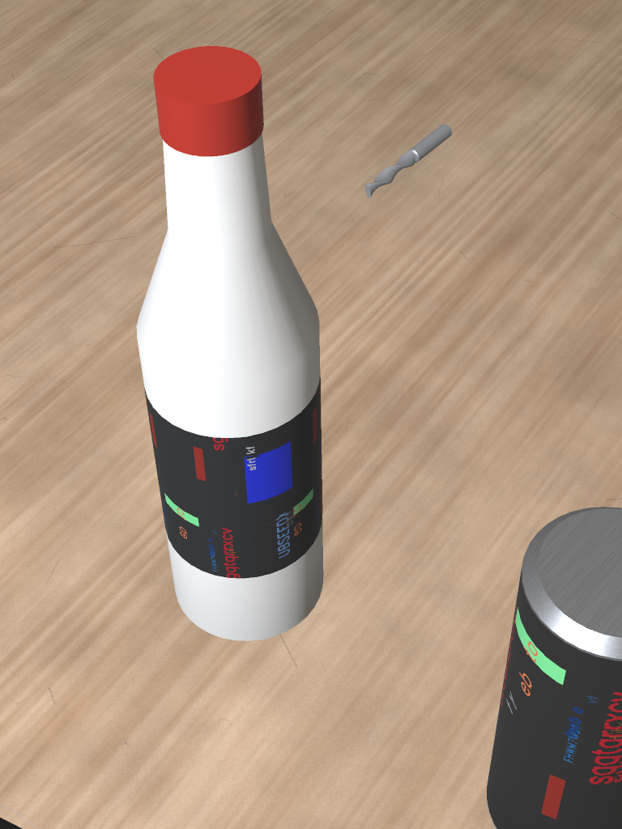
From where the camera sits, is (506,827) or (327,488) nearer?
(506,827)

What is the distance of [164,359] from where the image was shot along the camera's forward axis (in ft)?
1.370

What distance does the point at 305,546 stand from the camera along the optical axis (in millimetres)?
489

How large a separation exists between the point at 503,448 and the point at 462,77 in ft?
0.991

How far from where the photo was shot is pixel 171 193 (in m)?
0.387

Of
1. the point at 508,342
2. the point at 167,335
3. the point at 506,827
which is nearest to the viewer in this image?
the point at 167,335

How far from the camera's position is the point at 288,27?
0.835 meters

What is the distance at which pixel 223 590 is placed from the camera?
0.491m

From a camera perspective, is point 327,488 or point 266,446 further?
point 327,488

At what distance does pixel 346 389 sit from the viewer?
0.609m

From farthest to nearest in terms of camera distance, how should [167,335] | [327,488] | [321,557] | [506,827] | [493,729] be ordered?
[327,488], [321,557], [493,729], [506,827], [167,335]

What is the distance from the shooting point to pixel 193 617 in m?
0.516

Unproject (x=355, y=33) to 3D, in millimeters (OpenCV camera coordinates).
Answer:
(28, -238, 829)

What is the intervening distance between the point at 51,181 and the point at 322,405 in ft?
0.748

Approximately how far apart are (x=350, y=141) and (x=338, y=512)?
0.272 meters

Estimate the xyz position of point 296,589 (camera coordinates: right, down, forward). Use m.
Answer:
(-0.005, 0.066, 0.502)

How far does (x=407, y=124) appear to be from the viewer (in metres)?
0.758

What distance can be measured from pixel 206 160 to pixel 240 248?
0.107ft

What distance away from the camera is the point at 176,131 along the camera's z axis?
0.368m

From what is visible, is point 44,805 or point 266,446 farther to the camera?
point 44,805

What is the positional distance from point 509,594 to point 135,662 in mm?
149

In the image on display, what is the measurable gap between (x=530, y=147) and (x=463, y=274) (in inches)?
4.64

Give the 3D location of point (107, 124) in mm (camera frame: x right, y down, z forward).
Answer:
(-117, -167, 763)
